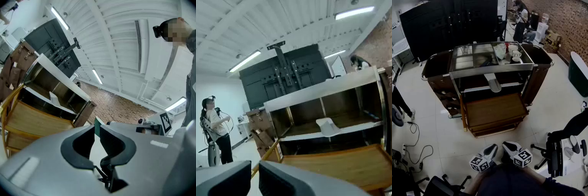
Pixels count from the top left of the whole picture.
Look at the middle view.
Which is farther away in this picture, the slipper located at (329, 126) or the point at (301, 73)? The point at (301, 73) is further.
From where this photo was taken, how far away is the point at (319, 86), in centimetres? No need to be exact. Looks like 61 centimetres.
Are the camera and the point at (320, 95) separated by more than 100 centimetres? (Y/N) N
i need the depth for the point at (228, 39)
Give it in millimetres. 1948 millimetres.
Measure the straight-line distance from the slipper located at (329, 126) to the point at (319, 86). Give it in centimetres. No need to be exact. 28 centimetres
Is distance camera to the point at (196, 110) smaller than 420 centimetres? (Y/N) Y
